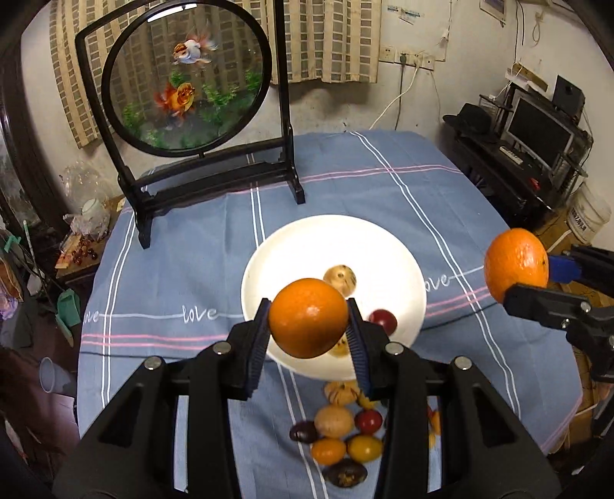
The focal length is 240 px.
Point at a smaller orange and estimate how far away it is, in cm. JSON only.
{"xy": [307, 322], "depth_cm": 9.5}
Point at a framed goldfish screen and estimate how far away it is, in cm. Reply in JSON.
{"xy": [184, 76], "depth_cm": 27.2}
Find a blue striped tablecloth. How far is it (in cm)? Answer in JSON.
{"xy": [184, 268], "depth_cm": 36.4}
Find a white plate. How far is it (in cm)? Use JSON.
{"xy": [307, 246], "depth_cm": 37.7}
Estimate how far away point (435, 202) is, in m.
0.437
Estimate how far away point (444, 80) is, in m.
0.893
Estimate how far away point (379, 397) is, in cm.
6.5
